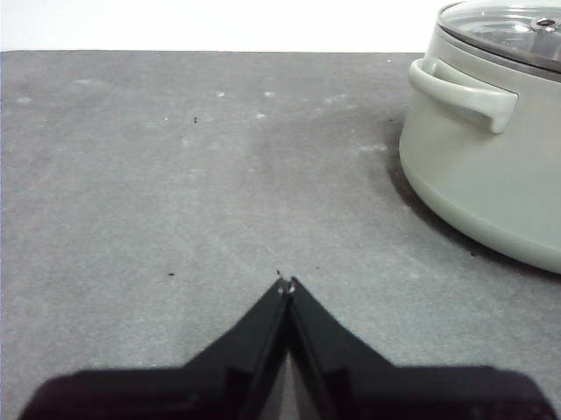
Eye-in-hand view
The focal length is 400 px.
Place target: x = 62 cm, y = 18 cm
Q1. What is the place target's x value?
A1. 62 cm

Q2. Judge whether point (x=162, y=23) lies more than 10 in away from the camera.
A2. Yes.

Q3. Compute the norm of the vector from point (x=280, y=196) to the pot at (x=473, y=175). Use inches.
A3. Close to 6.1 in.

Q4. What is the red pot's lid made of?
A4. The pot is pale green, not red; its lid looks like glass.

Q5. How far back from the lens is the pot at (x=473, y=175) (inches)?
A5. Estimated at 10.5 in.

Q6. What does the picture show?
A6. A pale pot with a clear lid sits at the right of a speckled gray surface, with a dark gripper at the bottom edge.

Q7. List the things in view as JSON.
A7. ["pot", "glass lid", "gray surface", "gripper"]

